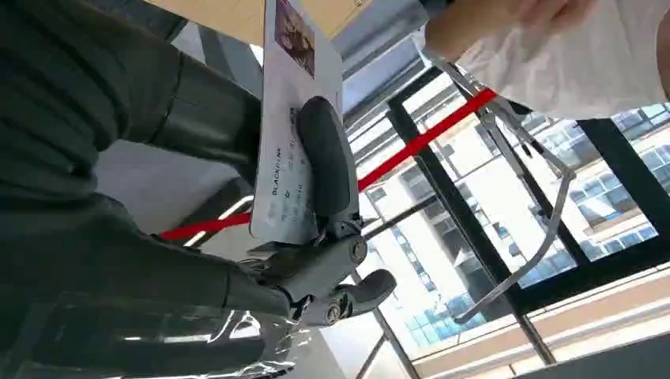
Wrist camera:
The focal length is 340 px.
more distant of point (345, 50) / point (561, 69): point (345, 50)
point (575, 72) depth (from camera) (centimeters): 63.5
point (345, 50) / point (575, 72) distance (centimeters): 158.2
